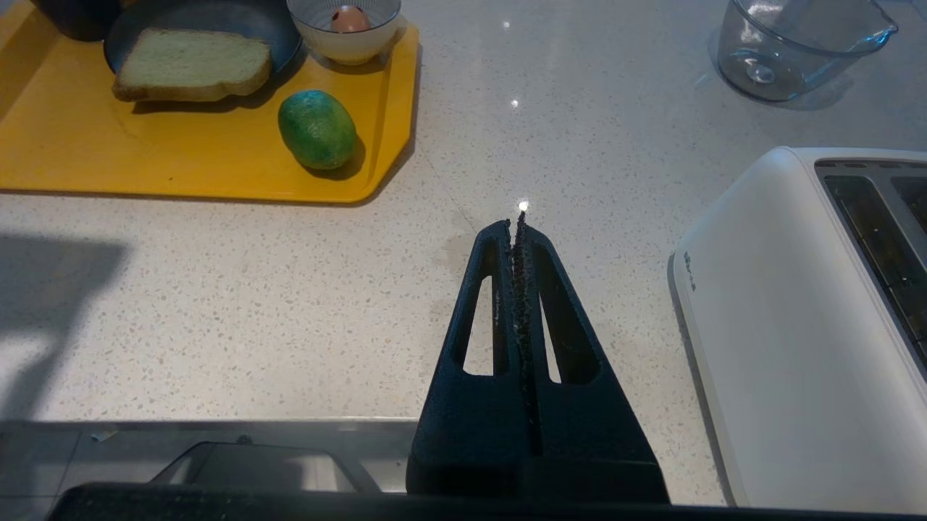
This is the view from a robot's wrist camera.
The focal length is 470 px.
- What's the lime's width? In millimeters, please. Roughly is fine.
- 58 millimeters.
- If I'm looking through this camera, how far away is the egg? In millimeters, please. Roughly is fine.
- 485 millimeters.
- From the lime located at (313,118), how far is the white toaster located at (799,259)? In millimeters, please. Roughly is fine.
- 359 millimeters.
